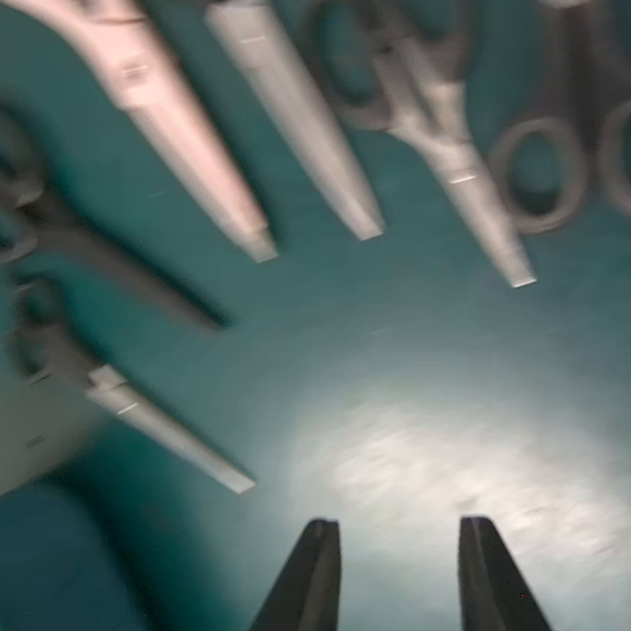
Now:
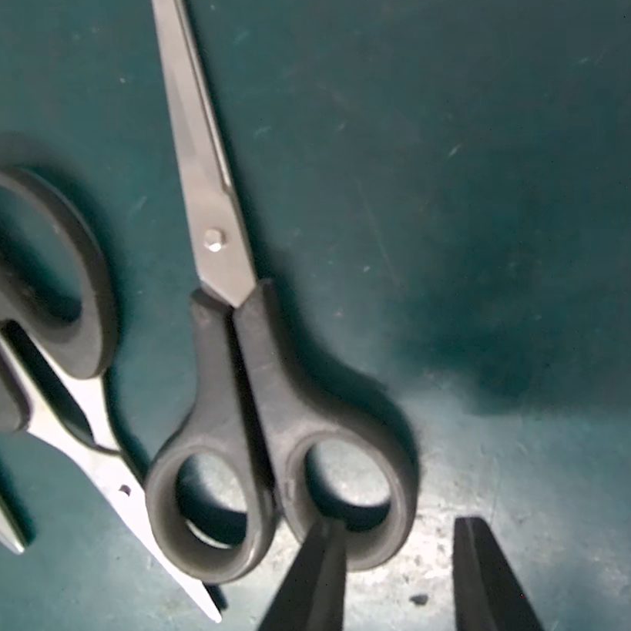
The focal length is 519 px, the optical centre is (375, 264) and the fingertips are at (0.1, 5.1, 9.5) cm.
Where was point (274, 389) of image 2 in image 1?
[609, 64]
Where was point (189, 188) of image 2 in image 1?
out of view
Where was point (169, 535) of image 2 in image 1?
[500, 199]
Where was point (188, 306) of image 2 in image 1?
[543, 9]
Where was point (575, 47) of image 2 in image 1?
out of view
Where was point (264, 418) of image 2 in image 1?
[595, 93]
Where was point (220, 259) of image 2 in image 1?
out of view
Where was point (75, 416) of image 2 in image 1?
[434, 117]
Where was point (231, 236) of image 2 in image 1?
out of view
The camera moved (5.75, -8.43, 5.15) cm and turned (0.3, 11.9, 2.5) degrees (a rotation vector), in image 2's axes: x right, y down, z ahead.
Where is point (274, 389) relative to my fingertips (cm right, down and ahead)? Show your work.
Match in image 1: (609, 64)
Lens distortion: small, but non-square pixels can throw off triangulation
Depth ≈ 11.9 cm
Right of the camera ≈ -2.3 cm
Down from the camera ≈ 2.7 cm
From the fingertips = (right, down, depth) - fingertips = (-2.3, 2.7, 11.9) - (0.1, 5.1, 9.5) = (-2.4, -2.4, 2.4) cm
Between the fingers? no
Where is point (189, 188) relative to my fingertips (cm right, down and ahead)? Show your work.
Match in image 1: out of view, so can't triangulate
Depth ≈ 11.5 cm
Right of the camera = (x - centre x) * depth / focal length = (189 - 375) * 11.5 / 519 = -4.1 cm
Down from the camera = (y - centre y) * depth / focal length = (188 - 264) * 11.5 / 519 = -1.7 cm
From the fingertips = (right, down, depth) - fingertips = (-4.1, -1.7, 11.5) - (0.1, 5.1, 9.5) = (-4.2, -6.8, 2.0) cm
Between the fingers? no
